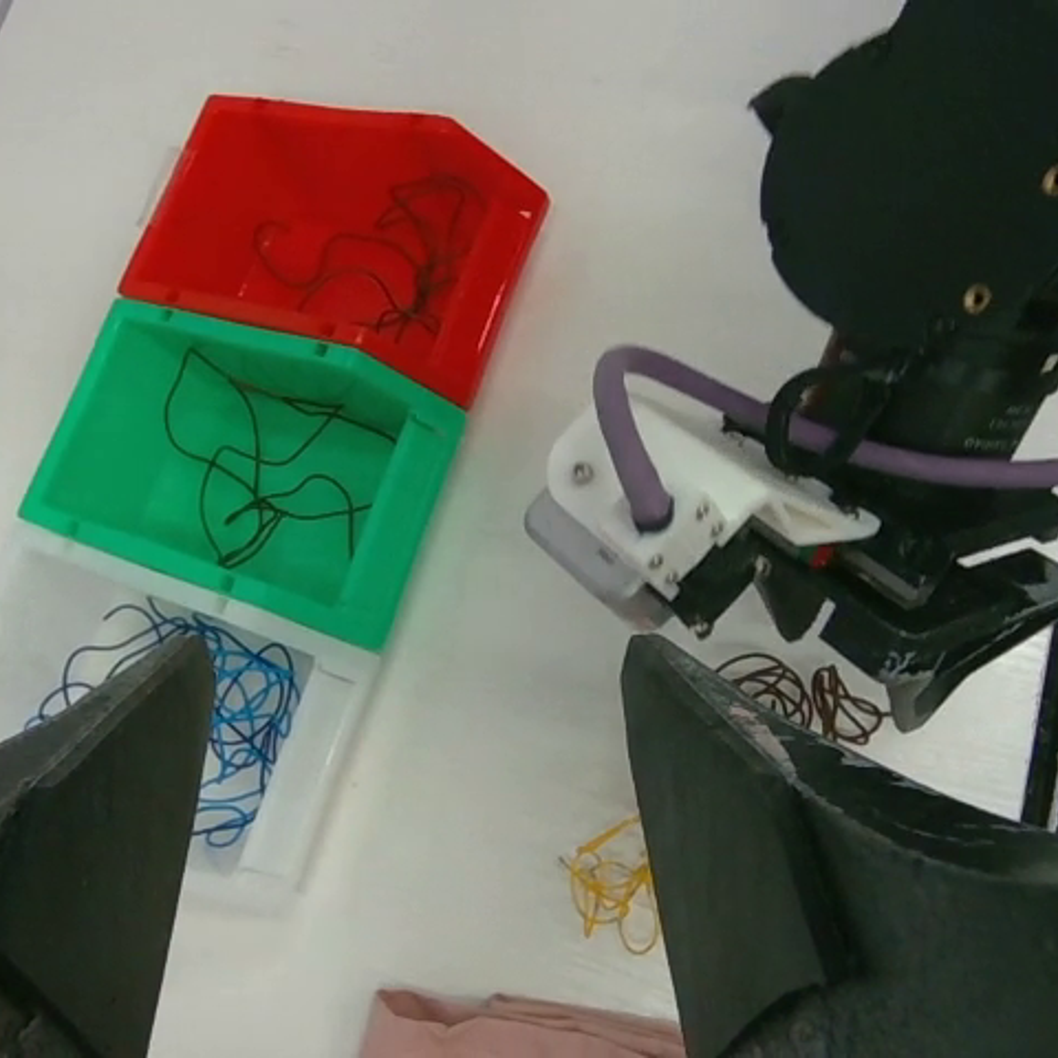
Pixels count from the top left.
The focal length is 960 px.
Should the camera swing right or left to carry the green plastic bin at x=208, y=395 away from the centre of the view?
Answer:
Right
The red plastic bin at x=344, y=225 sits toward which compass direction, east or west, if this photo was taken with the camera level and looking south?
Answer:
East
